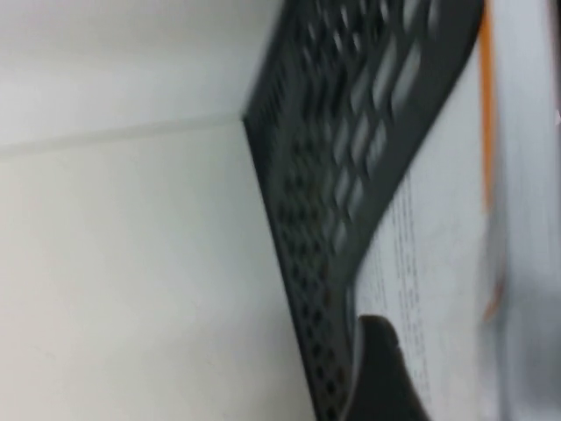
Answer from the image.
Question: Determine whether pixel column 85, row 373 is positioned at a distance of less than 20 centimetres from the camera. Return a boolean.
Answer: False

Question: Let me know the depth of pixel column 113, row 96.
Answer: Approximately 37.9 centimetres.

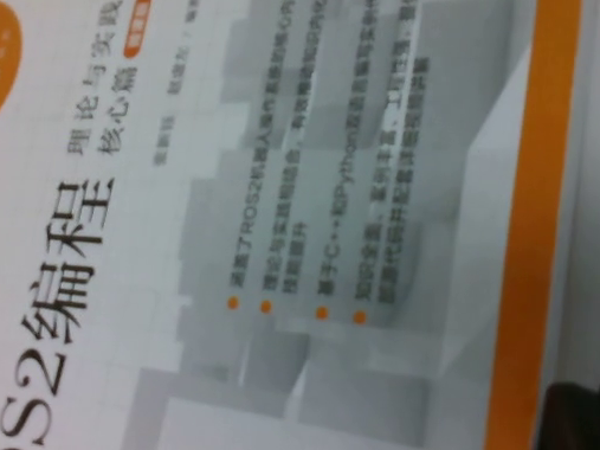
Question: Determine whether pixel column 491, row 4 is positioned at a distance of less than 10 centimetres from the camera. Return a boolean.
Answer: False

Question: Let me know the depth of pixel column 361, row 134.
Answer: Approximately 15.0 centimetres.

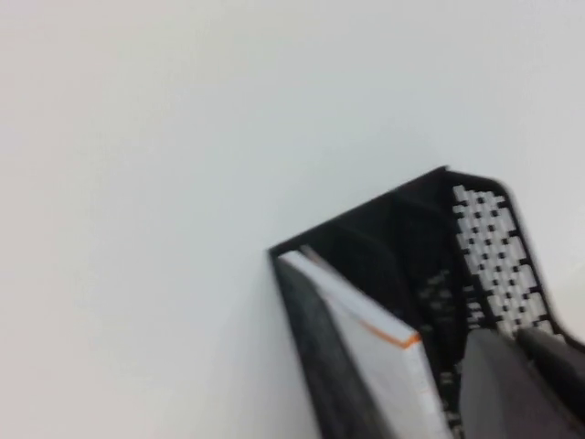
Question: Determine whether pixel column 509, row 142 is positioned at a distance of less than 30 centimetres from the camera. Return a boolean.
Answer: False

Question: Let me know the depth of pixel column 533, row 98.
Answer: Approximately 71.8 centimetres.

